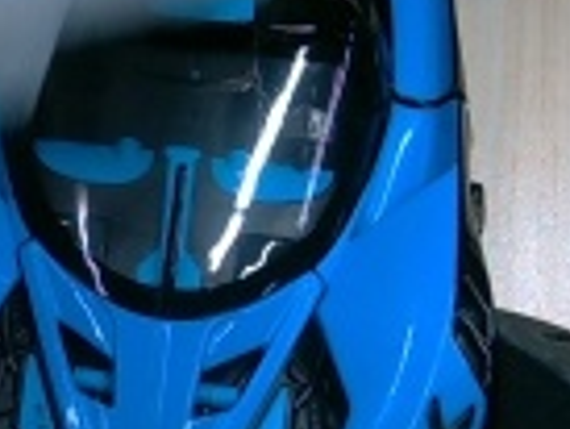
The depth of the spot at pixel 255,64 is 10 centimetres.
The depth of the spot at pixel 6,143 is 9 centimetres.
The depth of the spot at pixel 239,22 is 10 centimetres.
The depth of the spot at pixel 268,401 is 8 centimetres.
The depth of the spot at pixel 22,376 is 8 centimetres.
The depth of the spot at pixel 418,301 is 9 centimetres.
